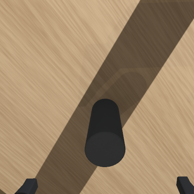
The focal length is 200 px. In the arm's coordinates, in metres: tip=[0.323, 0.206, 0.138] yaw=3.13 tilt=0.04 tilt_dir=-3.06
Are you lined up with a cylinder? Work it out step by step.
Cylinder: at (105, 135)
Where the gripper would land: (106, 126)
Error right in the image ~ 0.000 m
Error up in the image ~ 0.030 m (as if seen from straight overhead; perspective puts the point's pixel below the landing spot)
Image right, in the arm's axes = (cos(yaw), sin(yaw)) = (cos(3.13), sin(3.13)) = (-1.000, 0.012)
Image up, in the arm's axes = (-sin(yaw), cos(yaw)) = (-0.012, -1.000)
Move = error right * image right + error up * image up = 0.000 * (-1.000, 0.012) + 0.030 * (-0.012, -1.000) = (0.000, -0.030) m
New position = tip + move = (0.323, 0.206) + (0.000, -0.030) = (0.323, 0.176) m
Distance to move = sqrt(0.000**2 + (-0.030)**2) = 0.030 m
Lined up (within 0.02 m)? 0.030 >= 0.02, so no
